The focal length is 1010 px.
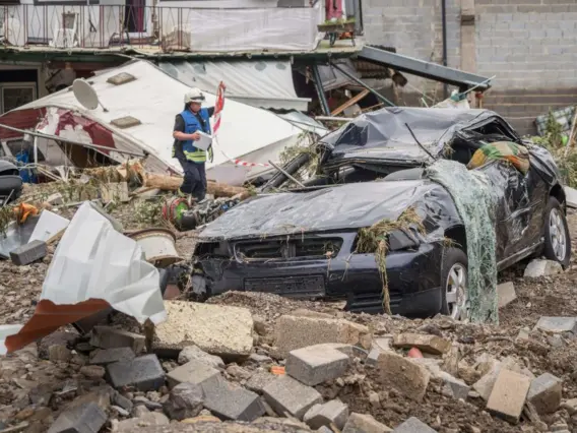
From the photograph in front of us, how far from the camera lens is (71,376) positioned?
5.01 m

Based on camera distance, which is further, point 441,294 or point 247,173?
point 247,173

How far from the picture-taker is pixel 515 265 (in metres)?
9.53

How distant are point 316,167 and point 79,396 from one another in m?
4.56

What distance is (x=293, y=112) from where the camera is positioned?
19.9 meters

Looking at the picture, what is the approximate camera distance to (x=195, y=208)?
11855 mm

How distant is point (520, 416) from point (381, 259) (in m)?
1.71

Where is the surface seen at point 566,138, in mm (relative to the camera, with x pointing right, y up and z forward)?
(5211, 1458, 18896)

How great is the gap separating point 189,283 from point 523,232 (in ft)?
9.87

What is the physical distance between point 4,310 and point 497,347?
3.50 meters

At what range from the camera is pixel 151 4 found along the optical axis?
22.5 m

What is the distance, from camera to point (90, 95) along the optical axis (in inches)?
672

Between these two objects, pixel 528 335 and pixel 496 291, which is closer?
pixel 528 335

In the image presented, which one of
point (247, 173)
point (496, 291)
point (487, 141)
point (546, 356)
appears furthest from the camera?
point (247, 173)

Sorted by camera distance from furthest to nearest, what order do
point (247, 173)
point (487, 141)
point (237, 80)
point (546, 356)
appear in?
point (237, 80)
point (247, 173)
point (487, 141)
point (546, 356)

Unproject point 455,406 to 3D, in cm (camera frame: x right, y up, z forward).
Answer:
(85, -96, 510)

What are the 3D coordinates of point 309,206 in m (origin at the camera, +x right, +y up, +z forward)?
(0.15, 0.07, 7.39)

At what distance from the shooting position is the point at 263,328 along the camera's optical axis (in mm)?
5999

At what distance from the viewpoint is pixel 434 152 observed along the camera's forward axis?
27.3 feet

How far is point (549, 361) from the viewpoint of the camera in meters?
5.83

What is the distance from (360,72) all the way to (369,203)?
17.2 meters

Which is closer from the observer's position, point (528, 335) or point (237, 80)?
point (528, 335)

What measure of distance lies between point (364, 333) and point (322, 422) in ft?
3.44
